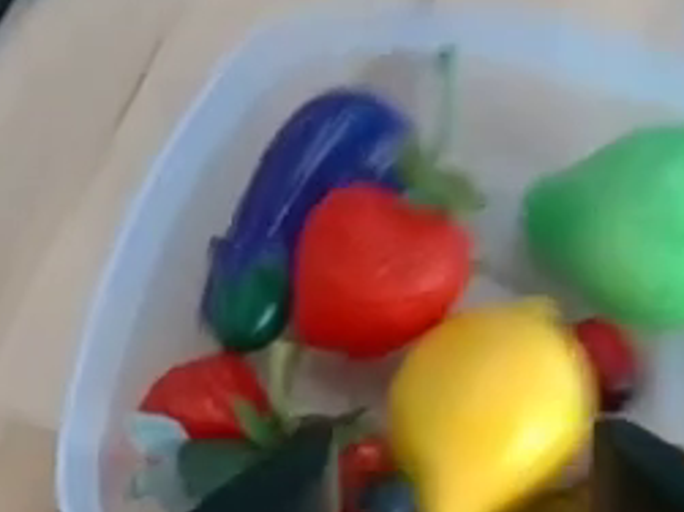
Is the smooth yellow lemon seen at (489, 418) narrow enough to be grasped by fingers that can open only to 7 centimeters? Yes or no?
Yes
Pick the purple eggplant seen at (298, 178) as your reference: is the smooth yellow lemon seen at (489, 418) to the left or to the right in the frame?
Right
Down or up: in the picture, where is the smooth yellow lemon seen at (489, 418) compared with the purple eggplant seen at (298, 178)?
Down
